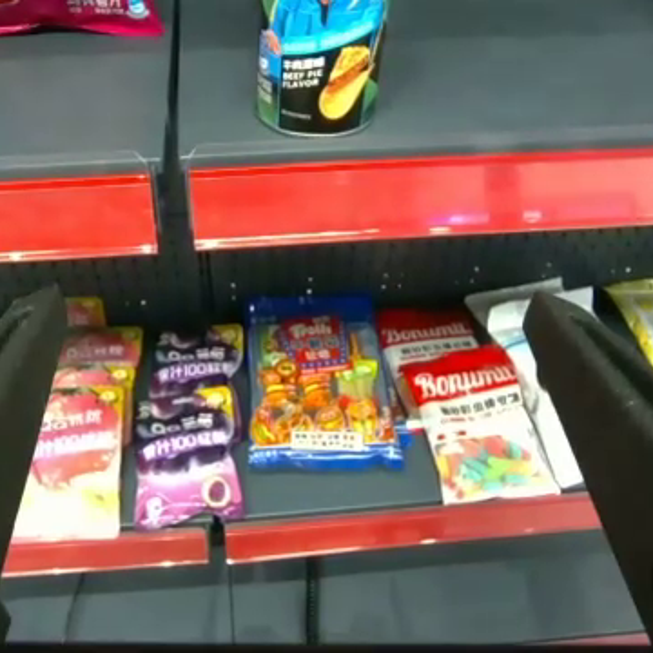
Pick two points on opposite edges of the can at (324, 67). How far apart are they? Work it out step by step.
Real span ≈ 6.0 cm
Endpoints: (259, 66), (380, 68)
Apparent span = √((380 - 259)² + (68 - 66)²) = 121 px
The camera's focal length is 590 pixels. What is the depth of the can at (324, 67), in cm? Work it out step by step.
Distance from the camera = focal length × real span / apparent span = 590 × 6.0 / 121 = 29.3 cm
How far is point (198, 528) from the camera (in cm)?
58.7
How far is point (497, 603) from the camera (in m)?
0.931
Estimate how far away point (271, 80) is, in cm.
29.6
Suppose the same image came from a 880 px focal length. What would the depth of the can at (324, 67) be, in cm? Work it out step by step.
Distance from the camera = focal length × real span / apparent span = 880 × 6.0 / 121 = 43.6 cm
